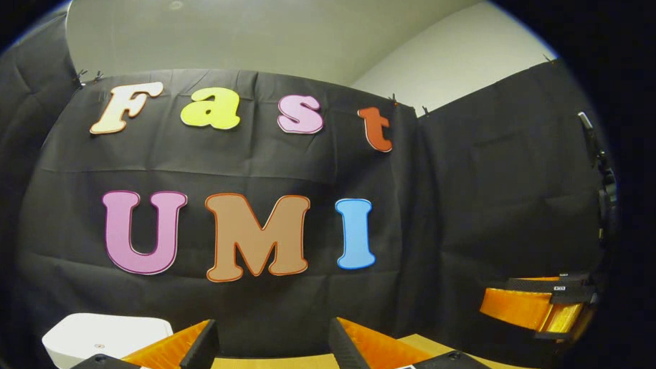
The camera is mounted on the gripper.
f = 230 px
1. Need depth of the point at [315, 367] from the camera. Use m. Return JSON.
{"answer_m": 0.435}
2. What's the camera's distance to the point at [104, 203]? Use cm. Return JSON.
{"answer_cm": 45.5}
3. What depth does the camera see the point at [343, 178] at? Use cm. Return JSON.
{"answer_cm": 82.6}
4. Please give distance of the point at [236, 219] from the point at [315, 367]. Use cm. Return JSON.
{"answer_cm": 56.1}
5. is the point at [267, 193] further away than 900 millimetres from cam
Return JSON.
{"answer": false}
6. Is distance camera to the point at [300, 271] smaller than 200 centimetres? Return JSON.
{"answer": true}
